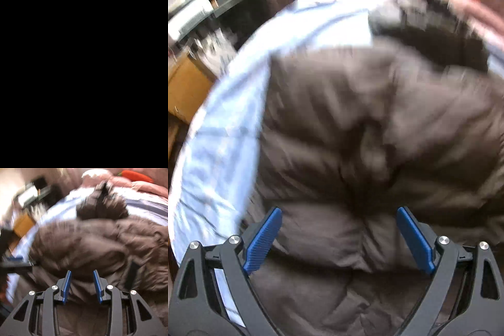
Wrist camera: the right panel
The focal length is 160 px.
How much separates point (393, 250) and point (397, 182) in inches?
2.85

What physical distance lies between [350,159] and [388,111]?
0.217ft

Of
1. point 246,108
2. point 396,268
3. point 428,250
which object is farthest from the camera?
point 246,108

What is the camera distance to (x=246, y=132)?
0.740 feet

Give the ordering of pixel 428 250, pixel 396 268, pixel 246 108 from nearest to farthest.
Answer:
pixel 428 250 < pixel 396 268 < pixel 246 108

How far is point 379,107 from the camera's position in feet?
0.53

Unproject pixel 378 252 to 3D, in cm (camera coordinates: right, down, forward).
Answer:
(4.4, 8.9, 14.5)

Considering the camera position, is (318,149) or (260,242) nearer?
(260,242)

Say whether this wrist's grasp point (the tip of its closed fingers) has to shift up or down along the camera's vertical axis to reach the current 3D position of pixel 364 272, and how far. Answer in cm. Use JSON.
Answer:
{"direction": "down", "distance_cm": 8.2}

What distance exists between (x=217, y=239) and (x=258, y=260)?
201 millimetres

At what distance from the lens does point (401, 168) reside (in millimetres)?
153

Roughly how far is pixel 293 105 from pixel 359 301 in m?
0.24

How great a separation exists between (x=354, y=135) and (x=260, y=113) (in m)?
0.17

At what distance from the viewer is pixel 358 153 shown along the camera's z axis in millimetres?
160

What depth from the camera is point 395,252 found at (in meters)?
0.14

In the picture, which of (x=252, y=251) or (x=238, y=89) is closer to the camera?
(x=252, y=251)

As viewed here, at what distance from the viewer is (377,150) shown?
0.16 m

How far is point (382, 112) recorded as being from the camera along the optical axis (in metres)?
0.16

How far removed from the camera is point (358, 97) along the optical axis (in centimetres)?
16.4

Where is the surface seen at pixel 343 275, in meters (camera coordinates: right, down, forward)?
(0.008, 0.117, 0.144)

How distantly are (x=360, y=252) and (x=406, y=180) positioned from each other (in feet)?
0.29

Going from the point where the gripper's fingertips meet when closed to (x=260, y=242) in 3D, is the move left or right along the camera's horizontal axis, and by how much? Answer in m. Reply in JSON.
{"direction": "left", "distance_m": 0.047}

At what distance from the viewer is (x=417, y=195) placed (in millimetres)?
147

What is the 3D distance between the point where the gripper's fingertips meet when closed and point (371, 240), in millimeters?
58

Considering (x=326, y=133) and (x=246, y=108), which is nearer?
(x=326, y=133)

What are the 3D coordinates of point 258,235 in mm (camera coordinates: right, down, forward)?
(-47, 40, 81)

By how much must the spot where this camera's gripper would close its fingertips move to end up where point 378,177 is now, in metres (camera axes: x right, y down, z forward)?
(0.039, -0.023, 0.022)
